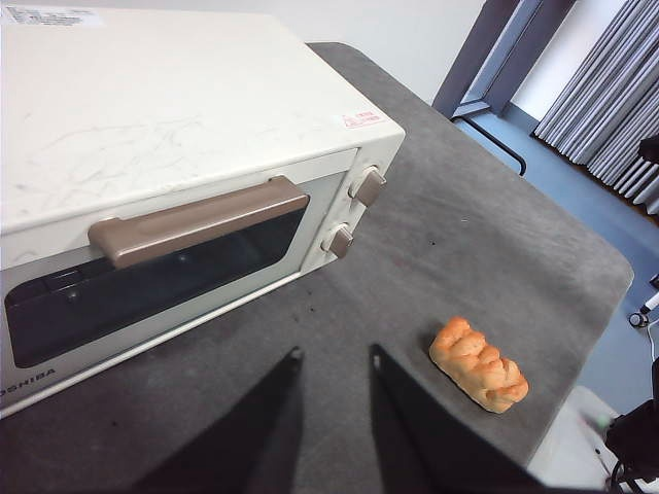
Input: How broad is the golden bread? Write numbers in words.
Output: Six centimetres
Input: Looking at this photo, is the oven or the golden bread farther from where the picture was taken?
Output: The golden bread
